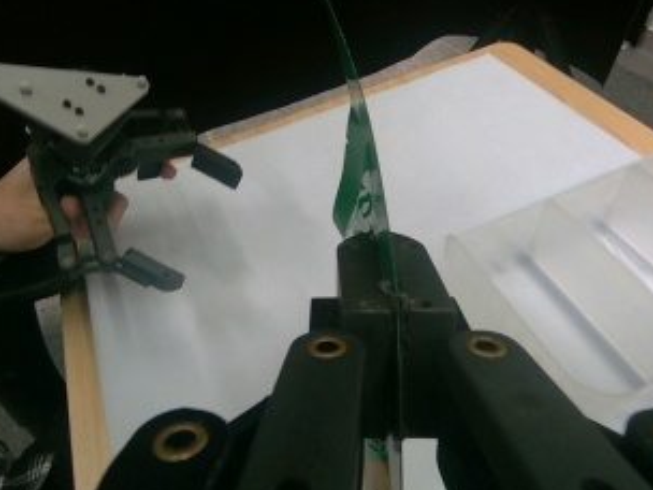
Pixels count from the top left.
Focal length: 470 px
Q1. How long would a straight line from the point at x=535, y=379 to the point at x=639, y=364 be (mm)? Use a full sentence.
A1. The actual distance between the point at x=535, y=379 and the point at x=639, y=364 is close to 305 millimeters.

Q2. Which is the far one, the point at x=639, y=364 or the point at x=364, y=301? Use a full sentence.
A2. For the point at x=639, y=364 versus the point at x=364, y=301, the deeper object is the point at x=639, y=364.

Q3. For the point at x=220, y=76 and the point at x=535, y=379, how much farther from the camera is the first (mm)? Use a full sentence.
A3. In this image, the point at x=220, y=76 is behind the point at x=535, y=379 by roughly 1222 millimeters.

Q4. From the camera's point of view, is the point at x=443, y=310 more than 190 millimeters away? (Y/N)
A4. N

